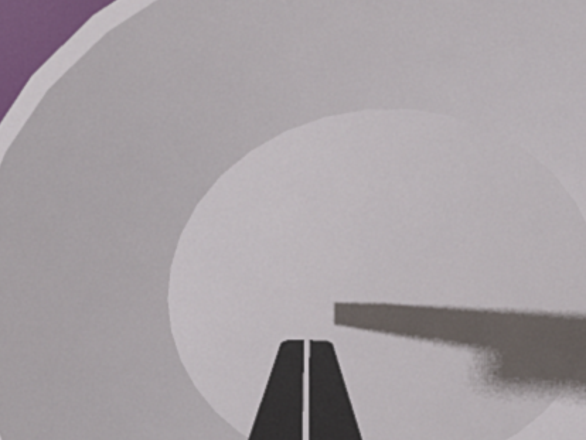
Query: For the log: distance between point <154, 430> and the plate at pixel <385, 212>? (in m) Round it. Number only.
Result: 0.07
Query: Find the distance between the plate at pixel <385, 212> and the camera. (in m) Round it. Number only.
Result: 0.13
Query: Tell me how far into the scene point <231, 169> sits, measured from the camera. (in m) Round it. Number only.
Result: 0.13
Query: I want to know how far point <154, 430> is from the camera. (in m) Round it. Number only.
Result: 0.15
